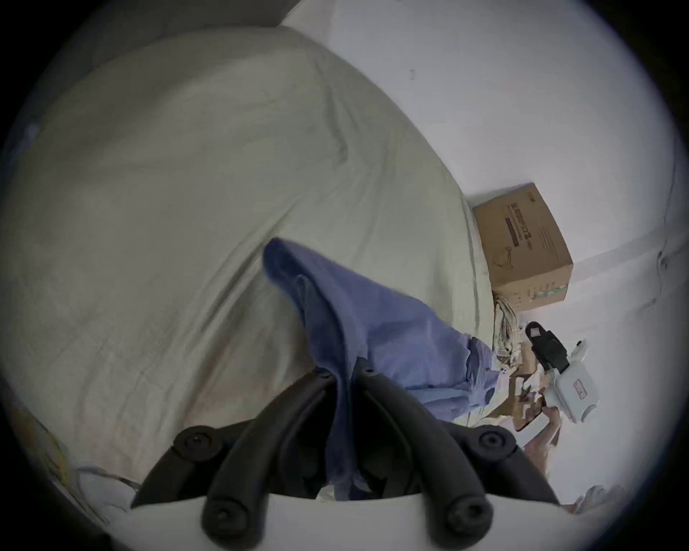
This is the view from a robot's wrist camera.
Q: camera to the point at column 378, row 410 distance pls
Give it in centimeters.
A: Roughly 6.6 cm.
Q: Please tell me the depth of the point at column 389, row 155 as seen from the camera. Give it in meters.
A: Roughly 0.414 m.
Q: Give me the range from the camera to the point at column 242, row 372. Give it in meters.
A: Roughly 0.127 m.
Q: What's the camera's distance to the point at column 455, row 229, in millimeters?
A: Roughly 606 mm.
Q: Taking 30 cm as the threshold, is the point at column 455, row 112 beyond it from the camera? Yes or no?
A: Yes.
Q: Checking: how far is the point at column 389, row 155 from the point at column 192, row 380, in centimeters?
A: Roughly 51.6 cm.
